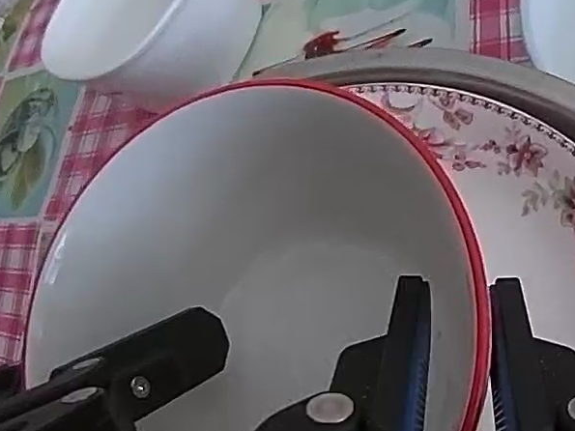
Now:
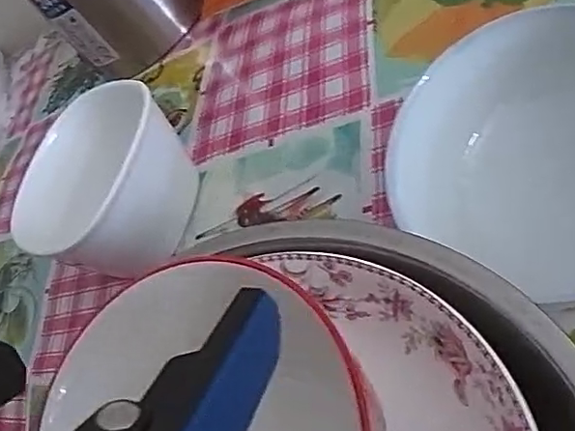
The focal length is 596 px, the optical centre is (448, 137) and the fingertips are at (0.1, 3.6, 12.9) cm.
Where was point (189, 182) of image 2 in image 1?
[250, 14]
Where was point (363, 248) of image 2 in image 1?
[490, 86]
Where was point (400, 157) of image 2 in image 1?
out of view
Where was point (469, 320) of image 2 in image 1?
out of view
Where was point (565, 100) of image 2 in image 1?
out of view
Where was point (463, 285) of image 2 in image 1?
out of view
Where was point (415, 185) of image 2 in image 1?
[546, 27]
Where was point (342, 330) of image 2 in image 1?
[454, 181]
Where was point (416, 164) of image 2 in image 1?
[549, 6]
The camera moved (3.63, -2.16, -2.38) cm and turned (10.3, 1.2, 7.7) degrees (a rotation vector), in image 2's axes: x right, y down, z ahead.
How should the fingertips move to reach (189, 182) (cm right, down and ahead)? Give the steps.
Same point in image 1: (250, 14)
Lens distortion: too large to triangulate
Estimated depth: about 30.7 cm
Right of the camera: about -14.4 cm
Down from the camera: about 2.5 cm
Offset = (right, down, depth) - fingertips = (-14.4, 2.5, 30.7) - (0.1, 3.6, 12.9) = (-14.5, -1.1, 17.8) cm
Between the fingers? no
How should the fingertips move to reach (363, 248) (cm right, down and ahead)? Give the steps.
Same point in image 1: (490, 86)
Lens distortion: small
Corrected for the turn = (490, 86) rotated by (-10.3, -1.2, -7.7) degrees = (477, 189)
Parallax in x = 477 - 363 = 114 px
Pixels from centre = 477 - 448 = 29 px
Depth = (focal length * move right - pixels from centre * move ahead) / parallax = (596 * 3.63 - 29 * (-2.38)) / 114 = (2163.48 - (-69.02)) / 114 = 2232.5 / 114 = 19.6 cm
Right of the camera = (x - centre x) * depth / focal length = (363 - 448) * 19.6 / 596 = -2.8 cm
Down from the camera = (y - centre y) * depth / focal length = (248 - 137) * 19.6 / 596 = 3.7 cm
Offset = (right, down, depth) - fingertips = (-2.8, 3.7, 19.6) - (0.1, 3.6, 12.9) = (-2.9, 0.1, 6.7) cm
Between the fingers? no
